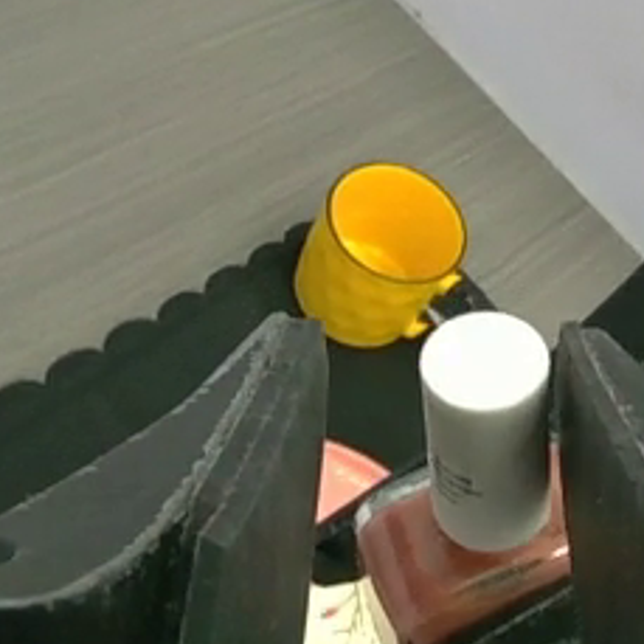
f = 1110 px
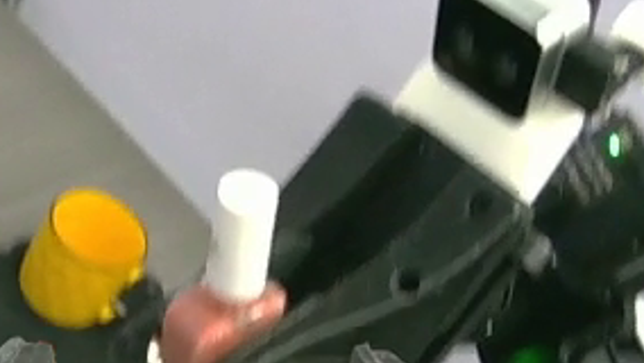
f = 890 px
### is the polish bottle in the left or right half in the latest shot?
left

